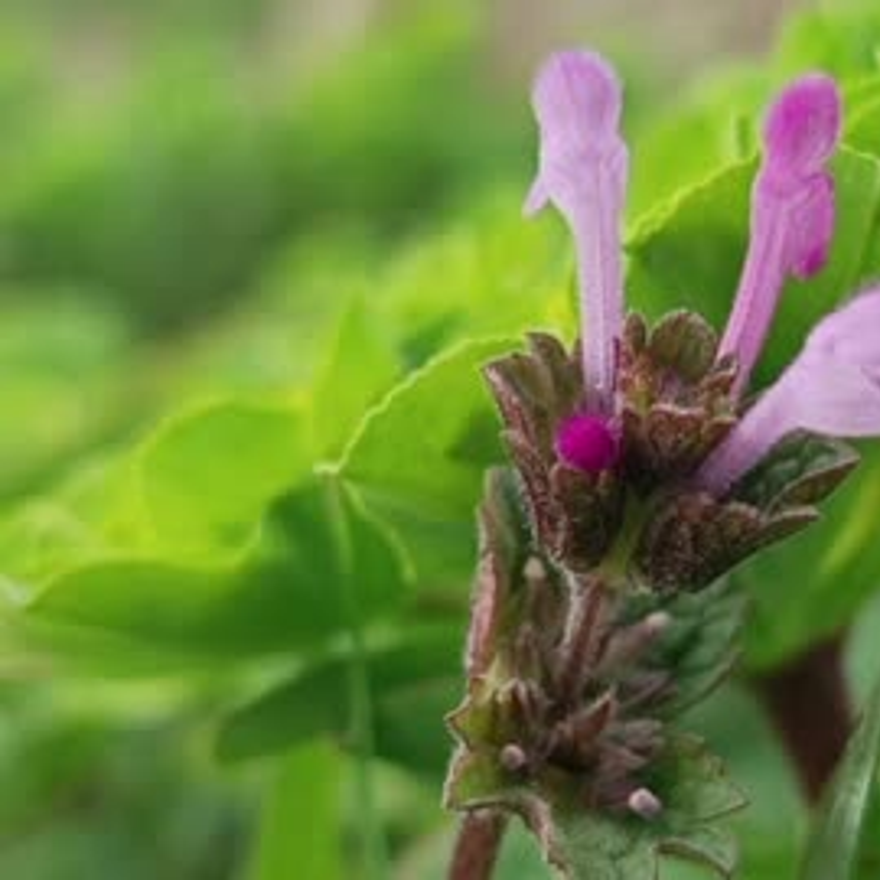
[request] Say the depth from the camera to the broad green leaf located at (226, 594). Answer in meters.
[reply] Estimated at 0.189 m.
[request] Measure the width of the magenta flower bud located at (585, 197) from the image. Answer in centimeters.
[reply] About 0.4 cm across.
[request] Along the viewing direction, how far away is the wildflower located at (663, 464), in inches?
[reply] Somewhere near 6.2 in.
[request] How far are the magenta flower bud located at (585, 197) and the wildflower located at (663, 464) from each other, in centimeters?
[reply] That's roughly 1.2 cm.
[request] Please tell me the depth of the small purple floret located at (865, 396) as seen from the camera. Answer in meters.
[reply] That's 0.156 m.
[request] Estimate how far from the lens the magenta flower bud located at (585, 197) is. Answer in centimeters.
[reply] The camera is 16.2 cm from the magenta flower bud located at (585, 197).
